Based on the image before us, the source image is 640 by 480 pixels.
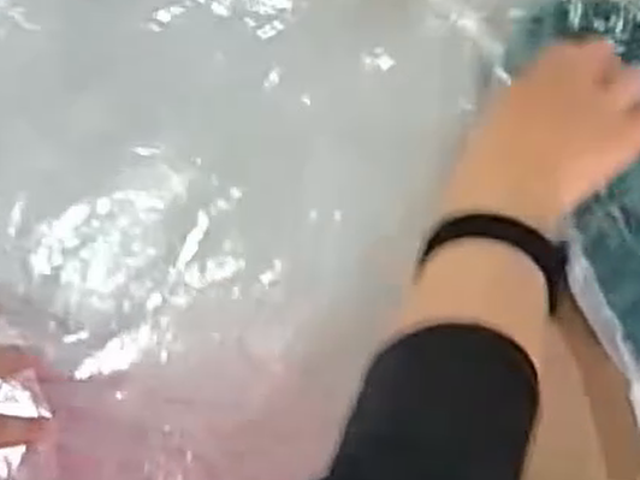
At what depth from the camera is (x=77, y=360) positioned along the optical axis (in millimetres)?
486

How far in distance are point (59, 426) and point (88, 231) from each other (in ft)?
0.365

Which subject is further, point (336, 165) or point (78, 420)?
point (336, 165)

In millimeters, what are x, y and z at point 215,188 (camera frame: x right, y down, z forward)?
(-62, -30, 536)

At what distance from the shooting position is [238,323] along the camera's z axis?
0.498 meters

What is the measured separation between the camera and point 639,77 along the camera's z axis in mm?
517

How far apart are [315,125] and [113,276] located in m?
0.151

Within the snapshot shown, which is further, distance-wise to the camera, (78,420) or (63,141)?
(63,141)

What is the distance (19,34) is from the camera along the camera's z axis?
550 millimetres

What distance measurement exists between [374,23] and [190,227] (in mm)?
182

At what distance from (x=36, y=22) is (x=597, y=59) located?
33.0 centimetres

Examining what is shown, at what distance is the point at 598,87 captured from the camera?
0.517 metres

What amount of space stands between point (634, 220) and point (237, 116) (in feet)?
0.773

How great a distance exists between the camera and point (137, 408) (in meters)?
0.479

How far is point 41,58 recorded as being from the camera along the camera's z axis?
549 millimetres

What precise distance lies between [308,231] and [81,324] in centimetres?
13.8

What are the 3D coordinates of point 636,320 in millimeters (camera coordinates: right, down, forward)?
(176, 46, 538)

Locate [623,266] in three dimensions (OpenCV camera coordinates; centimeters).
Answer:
(17.0, 1.5, 54.2)

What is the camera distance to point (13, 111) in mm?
533

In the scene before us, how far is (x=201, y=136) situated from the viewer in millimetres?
548
